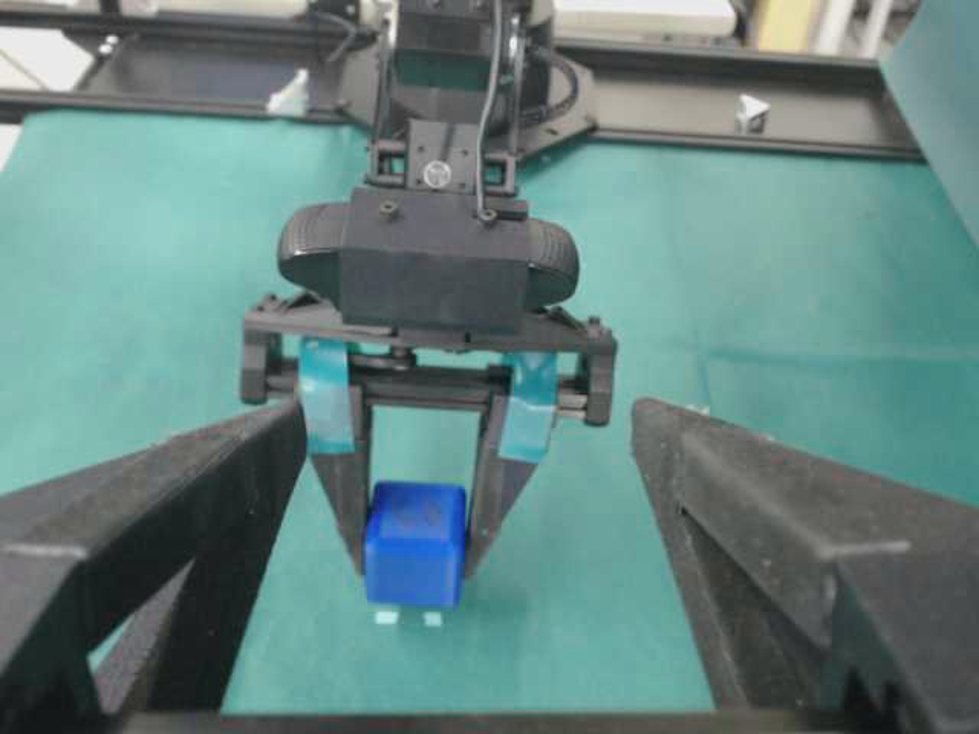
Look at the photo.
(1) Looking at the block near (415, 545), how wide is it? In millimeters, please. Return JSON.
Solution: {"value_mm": 36}
